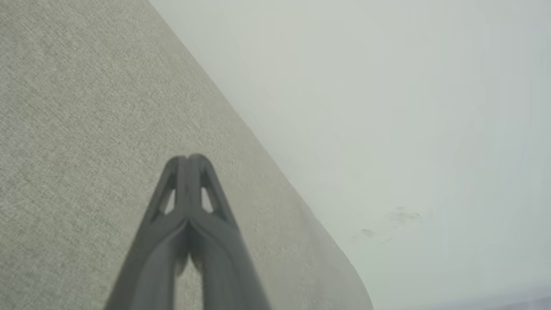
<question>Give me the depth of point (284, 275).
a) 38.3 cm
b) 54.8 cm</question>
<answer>a</answer>
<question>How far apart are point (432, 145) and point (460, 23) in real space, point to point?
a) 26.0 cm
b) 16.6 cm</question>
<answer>a</answer>
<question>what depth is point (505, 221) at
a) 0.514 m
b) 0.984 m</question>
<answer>b</answer>
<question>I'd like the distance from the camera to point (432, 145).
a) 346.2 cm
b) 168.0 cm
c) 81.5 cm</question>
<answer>c</answer>
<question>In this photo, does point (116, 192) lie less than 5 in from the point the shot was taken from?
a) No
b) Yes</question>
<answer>a</answer>
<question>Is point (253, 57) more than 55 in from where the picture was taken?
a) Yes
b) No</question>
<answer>b</answer>
